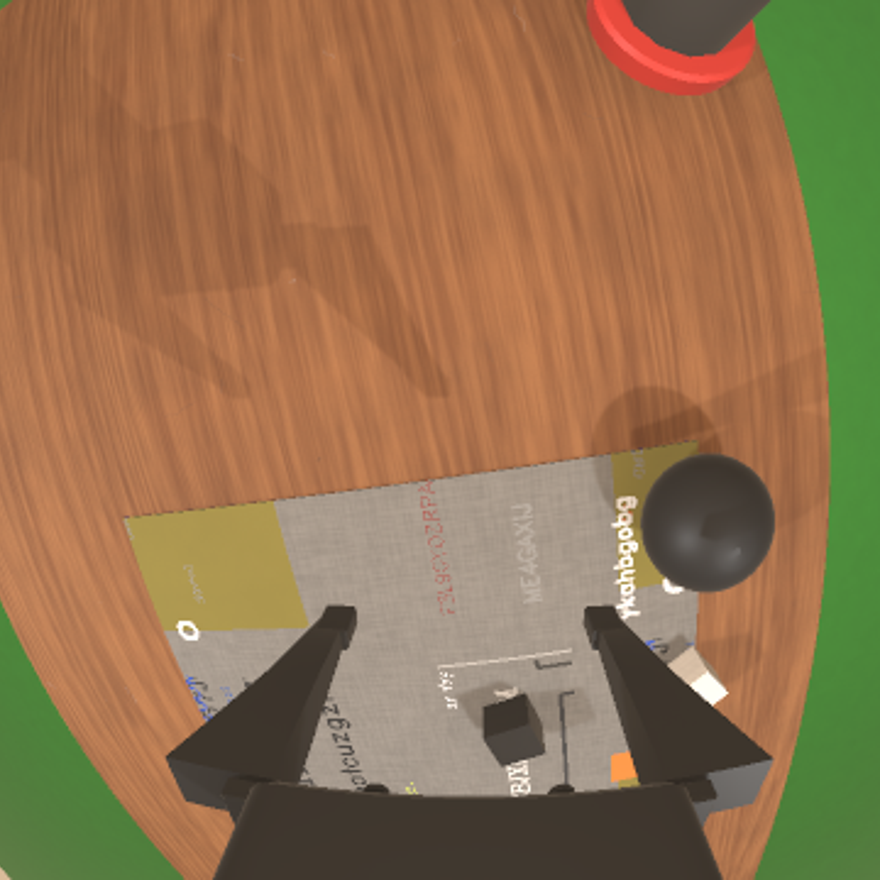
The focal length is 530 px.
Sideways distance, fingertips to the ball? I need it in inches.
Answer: right 4
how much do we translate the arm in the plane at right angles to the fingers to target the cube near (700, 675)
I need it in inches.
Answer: right 5 and down 4
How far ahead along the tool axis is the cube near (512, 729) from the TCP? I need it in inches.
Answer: 3
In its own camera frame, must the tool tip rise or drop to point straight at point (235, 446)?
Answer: up
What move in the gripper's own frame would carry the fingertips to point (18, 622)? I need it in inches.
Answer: left 14, down 5 and forward 4
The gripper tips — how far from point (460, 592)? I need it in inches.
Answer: 4
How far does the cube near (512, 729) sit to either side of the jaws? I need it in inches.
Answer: right 1
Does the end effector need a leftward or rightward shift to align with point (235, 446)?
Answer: left
